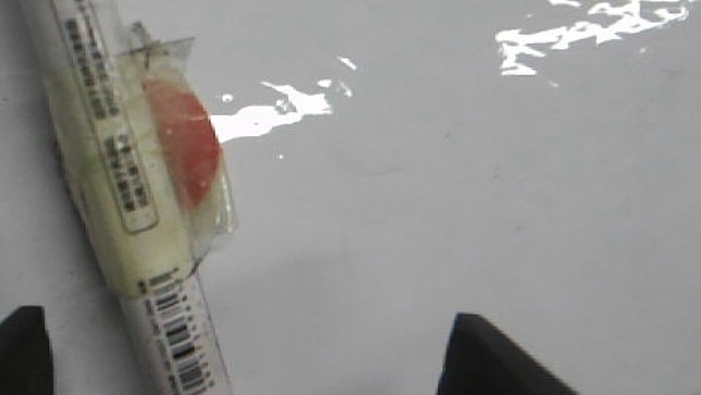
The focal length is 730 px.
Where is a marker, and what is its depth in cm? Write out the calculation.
Pixel: (117, 166)
Opposite edges: (72, 193), (169, 157)
Apparent size = sqrt((169 - 72)^2 + (193 - 157)^2) = 103 px
True size ≈ 1.8 cm
Depth = focal length * true size / apparent size = 730 * 1.8 / 103 = 12.8 cm
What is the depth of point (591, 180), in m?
0.18
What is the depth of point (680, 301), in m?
0.19
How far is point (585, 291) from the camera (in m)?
0.18
